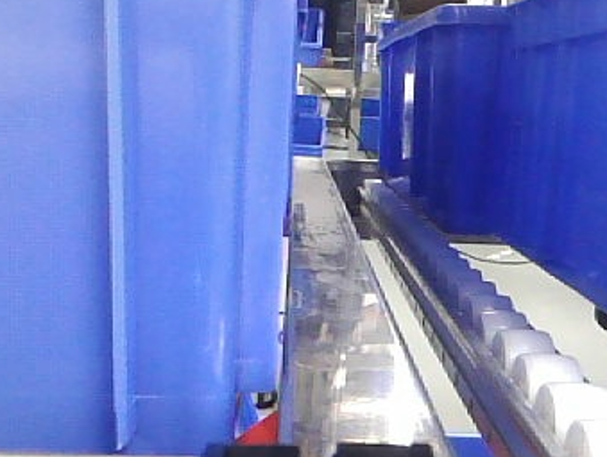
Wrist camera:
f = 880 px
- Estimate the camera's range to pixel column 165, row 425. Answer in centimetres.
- 22.0 cm.
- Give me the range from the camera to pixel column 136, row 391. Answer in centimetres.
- 21.5 cm.
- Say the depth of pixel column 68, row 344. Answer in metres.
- 0.212 m.
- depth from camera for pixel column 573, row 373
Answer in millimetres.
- 392 mm.
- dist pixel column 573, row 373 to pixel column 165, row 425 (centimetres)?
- 23.1 cm.
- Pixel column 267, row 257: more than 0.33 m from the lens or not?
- No.
